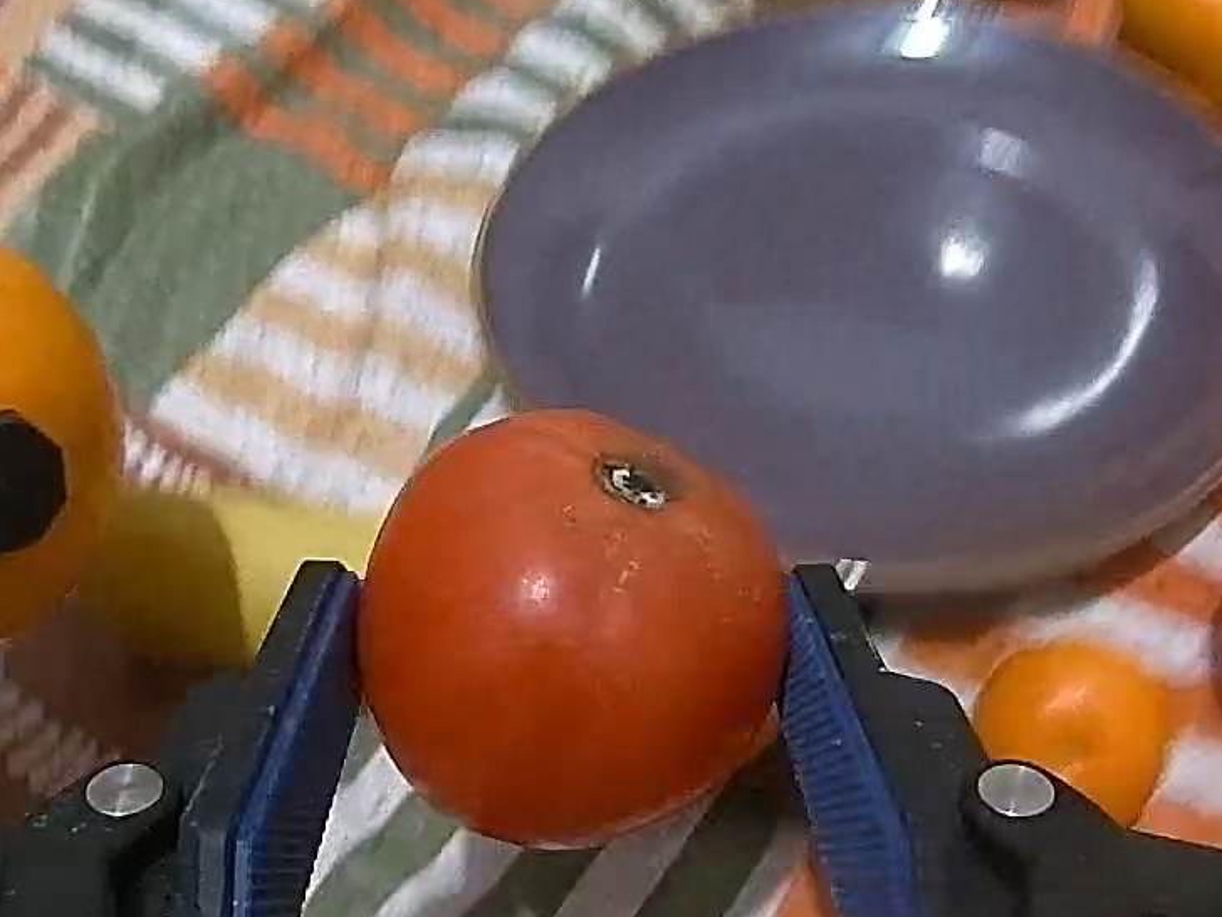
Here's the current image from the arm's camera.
Question: I'm about to grab the red tomato located at (574, 623). How wide is it? (Unit: inches) Round it. Answer in a sentence.
Answer: My estimate is 2 inches.

Question: Along the viewing direction, how far away is the purple plate located at (709, 304)? (Unit: inches) Round it. Tell me briefly.
Answer: About 9 inches.

Question: Compute the norm of the vector from the red tomato located at (574, 623) to the patchwork cloth located at (289, 19). (Unit: inches) Round it. Tell me briefly.
Answer: Close to 12 inches.

Question: What depth would a depth sensor at the camera report for the patchwork cloth located at (289, 19)? (Unit: inches) Round it. Tell me briefly.
Answer: 13 inches or so.

